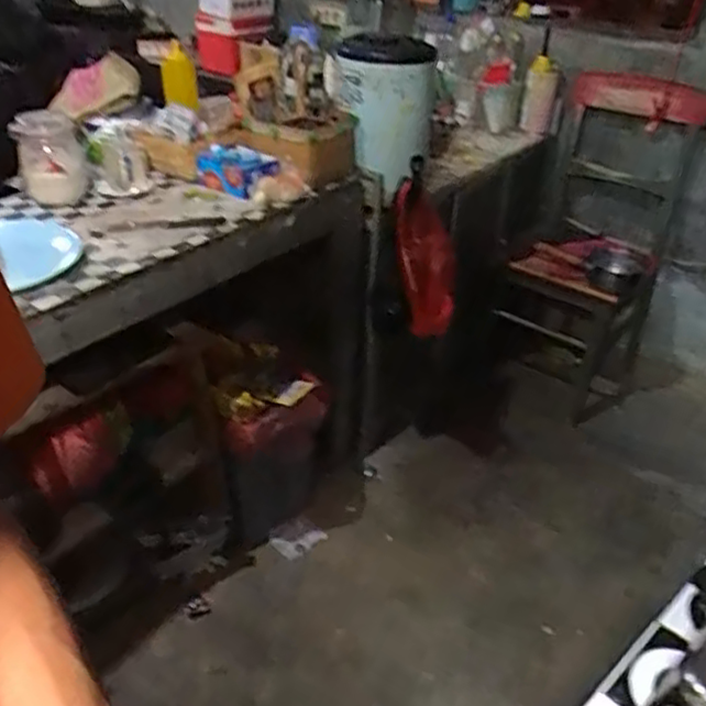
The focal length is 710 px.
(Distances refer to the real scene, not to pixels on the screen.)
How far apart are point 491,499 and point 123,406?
903mm

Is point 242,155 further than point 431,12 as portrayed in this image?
No

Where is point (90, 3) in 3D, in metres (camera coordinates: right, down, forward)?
(-0.799, -1.064, 2.166)

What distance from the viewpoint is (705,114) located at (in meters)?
1.535

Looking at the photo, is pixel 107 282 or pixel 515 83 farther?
pixel 515 83

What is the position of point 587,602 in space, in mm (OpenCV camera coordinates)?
(502, 532, 1519)

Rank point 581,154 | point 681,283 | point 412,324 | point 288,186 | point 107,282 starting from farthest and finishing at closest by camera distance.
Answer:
point 681,283 > point 581,154 > point 412,324 > point 288,186 > point 107,282

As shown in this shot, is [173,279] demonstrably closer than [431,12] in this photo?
Yes

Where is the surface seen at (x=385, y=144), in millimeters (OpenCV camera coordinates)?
(60, -382, 1304)

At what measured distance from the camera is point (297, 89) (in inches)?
52.41

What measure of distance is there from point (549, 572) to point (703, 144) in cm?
99.3

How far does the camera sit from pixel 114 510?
141.7 cm

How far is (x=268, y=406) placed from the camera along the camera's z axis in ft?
4.711

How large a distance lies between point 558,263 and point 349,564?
871 mm

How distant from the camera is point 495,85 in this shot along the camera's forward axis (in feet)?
5.500

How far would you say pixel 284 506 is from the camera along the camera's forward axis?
1.605 m

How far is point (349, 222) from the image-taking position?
1384 millimetres

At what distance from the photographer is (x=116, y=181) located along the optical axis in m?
1.272

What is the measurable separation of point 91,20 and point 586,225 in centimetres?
158.0

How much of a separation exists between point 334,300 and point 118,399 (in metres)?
0.455

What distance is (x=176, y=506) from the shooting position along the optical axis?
146.0 centimetres

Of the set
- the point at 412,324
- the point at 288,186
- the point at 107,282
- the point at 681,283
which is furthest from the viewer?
the point at 681,283

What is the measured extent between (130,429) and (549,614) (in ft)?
3.105
